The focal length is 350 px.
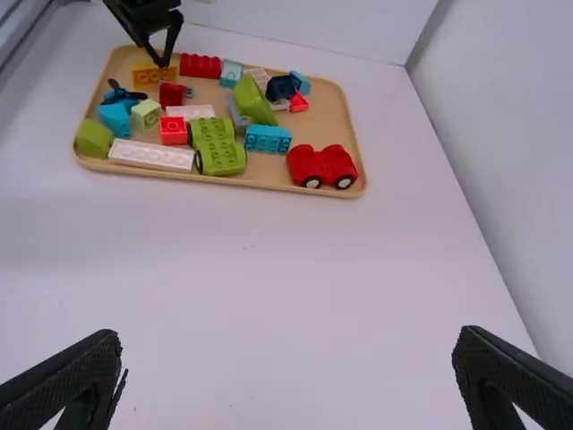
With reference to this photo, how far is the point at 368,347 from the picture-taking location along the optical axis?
366mm

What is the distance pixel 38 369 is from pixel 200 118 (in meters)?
0.436

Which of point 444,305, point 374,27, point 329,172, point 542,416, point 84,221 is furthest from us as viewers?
point 374,27

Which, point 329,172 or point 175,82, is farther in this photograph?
point 175,82

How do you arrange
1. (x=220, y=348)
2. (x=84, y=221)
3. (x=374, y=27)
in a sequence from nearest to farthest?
(x=220, y=348) < (x=84, y=221) < (x=374, y=27)

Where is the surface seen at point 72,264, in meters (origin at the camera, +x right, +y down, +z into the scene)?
(-0.212, 0.045, 0.342)

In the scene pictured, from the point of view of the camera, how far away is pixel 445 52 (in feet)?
2.207

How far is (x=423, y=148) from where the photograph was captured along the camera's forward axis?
1.970 feet

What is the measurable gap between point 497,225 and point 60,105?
25.03 inches

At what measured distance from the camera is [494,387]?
3.06 inches

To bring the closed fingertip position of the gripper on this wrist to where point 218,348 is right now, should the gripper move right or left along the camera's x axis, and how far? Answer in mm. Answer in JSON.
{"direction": "left", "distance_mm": 66}

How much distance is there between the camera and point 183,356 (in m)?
0.318

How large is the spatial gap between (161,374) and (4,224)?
0.222 m

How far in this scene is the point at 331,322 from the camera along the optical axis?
1.219 ft

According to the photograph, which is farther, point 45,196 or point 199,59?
point 199,59

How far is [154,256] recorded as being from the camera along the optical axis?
1.207 feet

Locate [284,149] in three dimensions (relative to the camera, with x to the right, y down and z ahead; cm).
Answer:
(-0.5, -9.7, 48.7)

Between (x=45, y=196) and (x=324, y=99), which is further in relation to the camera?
(x=324, y=99)

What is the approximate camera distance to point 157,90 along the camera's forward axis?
0.512 metres

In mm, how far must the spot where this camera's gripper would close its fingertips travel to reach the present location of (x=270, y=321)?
271

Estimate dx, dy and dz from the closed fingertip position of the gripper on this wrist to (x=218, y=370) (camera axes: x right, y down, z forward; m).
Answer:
(-0.064, 0.103, 0.223)

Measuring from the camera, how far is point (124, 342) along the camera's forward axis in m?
0.313

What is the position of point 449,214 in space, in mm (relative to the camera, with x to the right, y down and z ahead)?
(240, -7, 518)

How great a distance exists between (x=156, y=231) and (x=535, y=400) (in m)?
0.374

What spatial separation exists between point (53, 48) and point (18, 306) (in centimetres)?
41.3

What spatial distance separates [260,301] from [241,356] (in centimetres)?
6.0

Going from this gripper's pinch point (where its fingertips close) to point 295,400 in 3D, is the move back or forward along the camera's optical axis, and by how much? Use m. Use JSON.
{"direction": "forward", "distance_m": 0.223}
